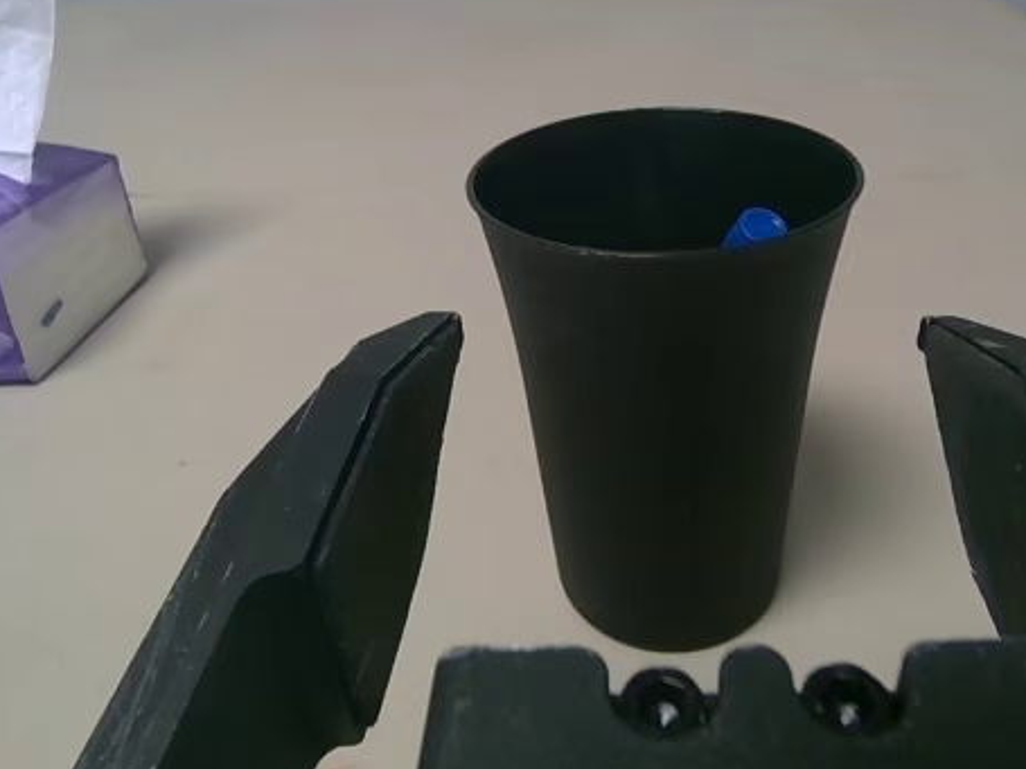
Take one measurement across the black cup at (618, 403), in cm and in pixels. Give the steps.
True span ~ 13.0 cm
Endpoints: (575, 606), (681, 110)
Span in the image = sqrt((681 - 575)**2 + (606 - 110)**2) = 507 px
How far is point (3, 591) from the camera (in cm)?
24.1
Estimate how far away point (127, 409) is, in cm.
31.6
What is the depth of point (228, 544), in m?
0.081
